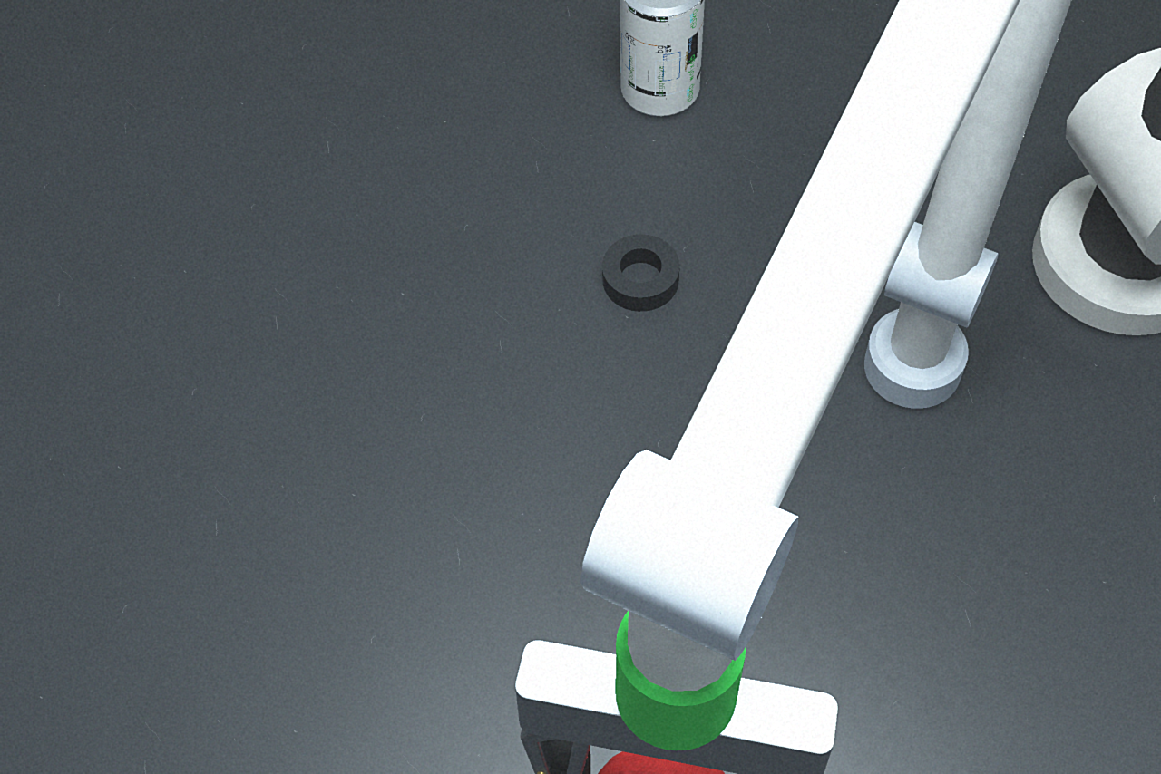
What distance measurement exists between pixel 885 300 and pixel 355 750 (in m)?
0.514

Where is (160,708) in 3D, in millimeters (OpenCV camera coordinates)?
(-279, 213, 991)

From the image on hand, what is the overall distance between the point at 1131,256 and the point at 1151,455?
14.5 cm

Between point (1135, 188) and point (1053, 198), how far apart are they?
0.457 feet

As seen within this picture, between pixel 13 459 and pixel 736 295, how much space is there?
55.1cm

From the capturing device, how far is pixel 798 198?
1192 millimetres

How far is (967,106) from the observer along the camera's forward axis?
55.7 centimetres

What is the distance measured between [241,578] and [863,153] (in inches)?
25.23

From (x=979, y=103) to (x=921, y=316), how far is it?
196 mm

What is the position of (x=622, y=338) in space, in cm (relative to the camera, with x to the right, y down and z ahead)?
(3.2, -3.7, 112.9)

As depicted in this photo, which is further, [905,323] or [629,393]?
[629,393]

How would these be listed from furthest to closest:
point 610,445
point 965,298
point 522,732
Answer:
point 610,445, point 965,298, point 522,732

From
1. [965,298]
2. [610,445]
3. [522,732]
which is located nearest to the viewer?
[522,732]

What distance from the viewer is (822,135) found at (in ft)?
4.017

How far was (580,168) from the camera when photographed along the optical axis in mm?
1214

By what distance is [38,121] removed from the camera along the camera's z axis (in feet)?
4.125

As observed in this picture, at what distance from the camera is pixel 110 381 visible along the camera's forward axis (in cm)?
112.3

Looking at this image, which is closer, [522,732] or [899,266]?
[522,732]

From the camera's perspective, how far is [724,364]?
0.530 metres

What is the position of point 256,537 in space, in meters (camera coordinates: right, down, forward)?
(-0.229, 0.106, 1.053)

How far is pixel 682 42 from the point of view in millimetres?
1166

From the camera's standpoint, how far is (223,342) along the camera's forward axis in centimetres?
113.8
